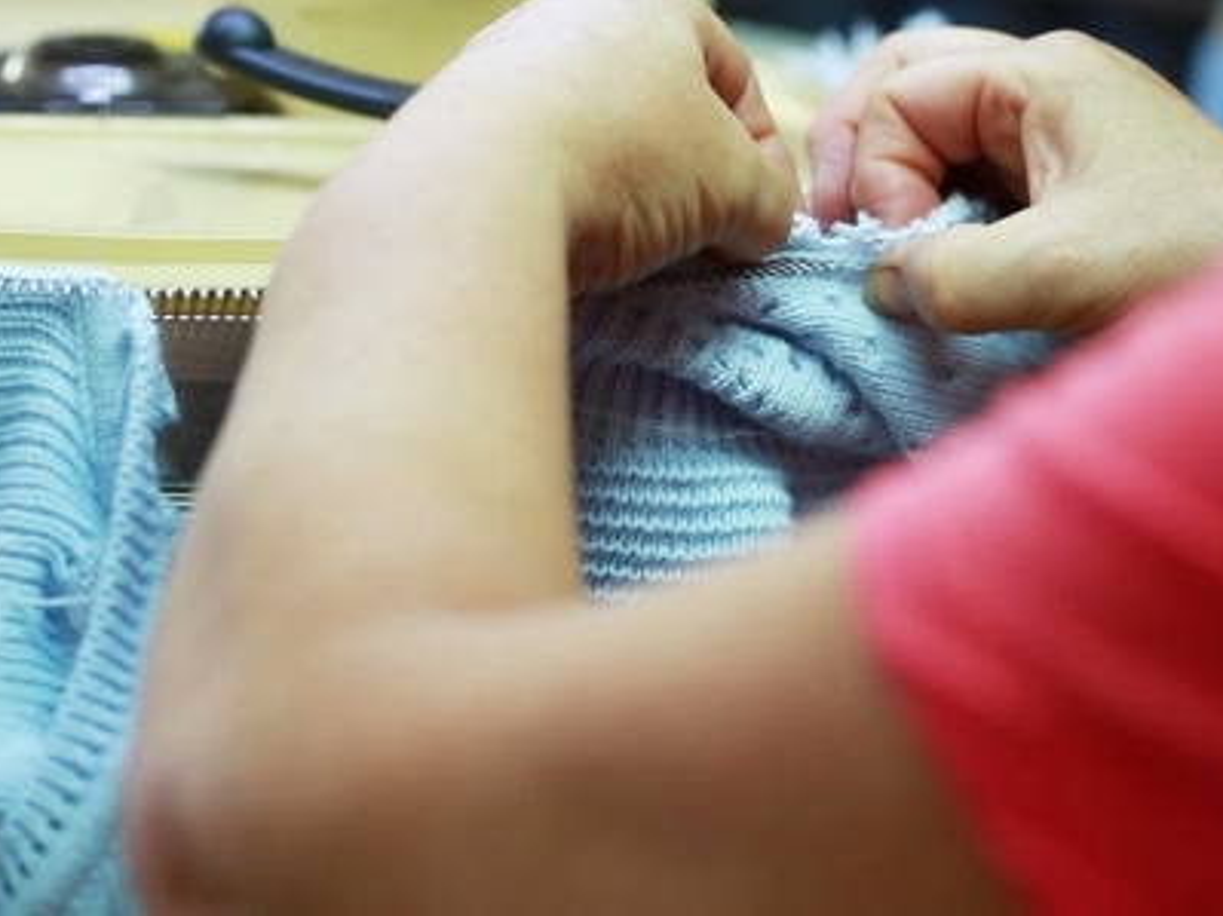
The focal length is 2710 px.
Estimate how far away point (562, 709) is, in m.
0.544
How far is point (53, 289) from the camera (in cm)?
72.8
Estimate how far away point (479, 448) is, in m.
0.605
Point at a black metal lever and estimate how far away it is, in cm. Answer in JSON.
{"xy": [292, 68], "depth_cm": 95.7}
